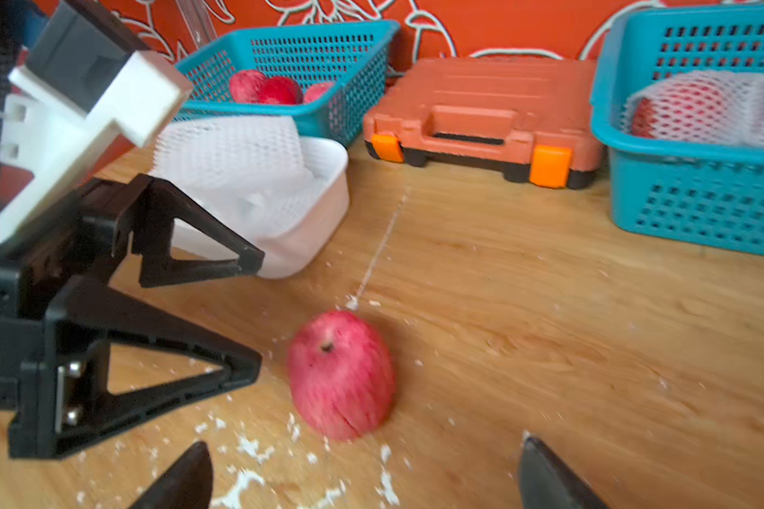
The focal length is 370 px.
Query: If the orange tool case located at (499, 112) were knocked straight sideways toward the closer of the photo's left and right edges, which edge would it head for, right or left?
Result: Right.
Query: After flipping this image so top swaps with bottom, is the orange tool case located at (499, 112) on the left or right?
Result: Right.
